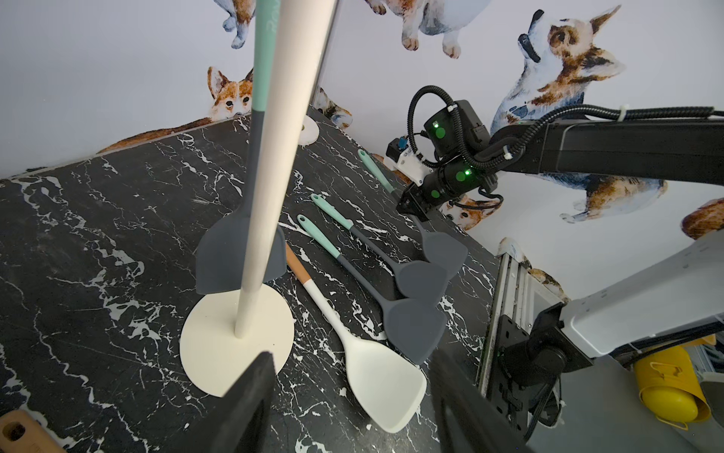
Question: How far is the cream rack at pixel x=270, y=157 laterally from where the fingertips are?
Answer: 4.3 cm left or so.

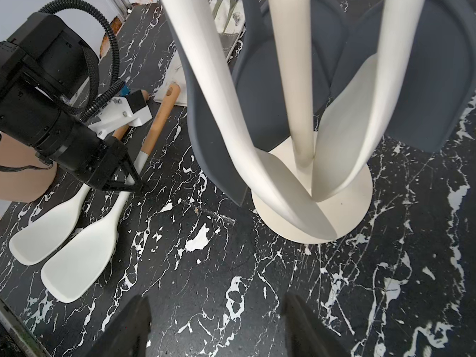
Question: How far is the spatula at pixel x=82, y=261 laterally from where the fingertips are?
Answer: 19.8 cm left or so.

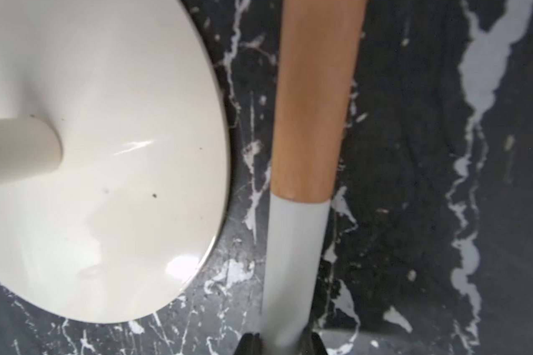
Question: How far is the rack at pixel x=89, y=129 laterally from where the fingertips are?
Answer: 6.5 cm left or so.

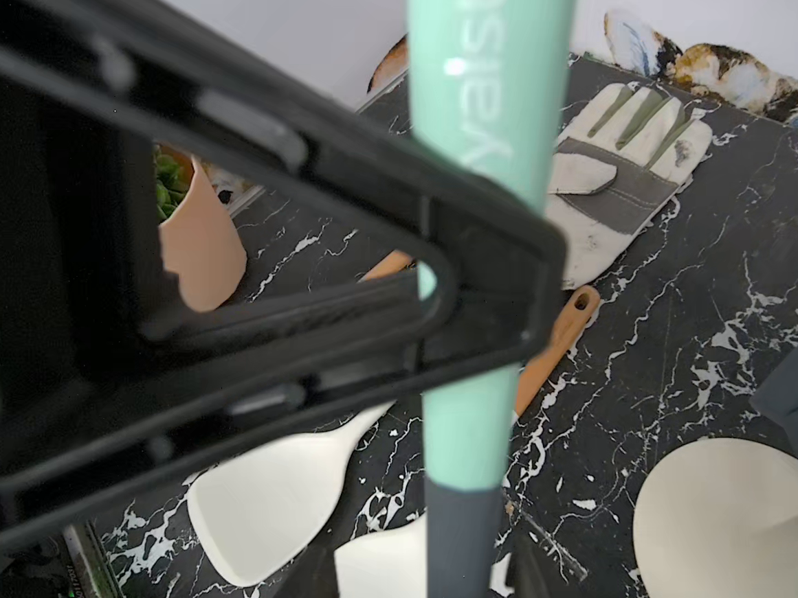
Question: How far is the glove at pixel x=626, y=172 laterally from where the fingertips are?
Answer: 19.7 cm right or so.

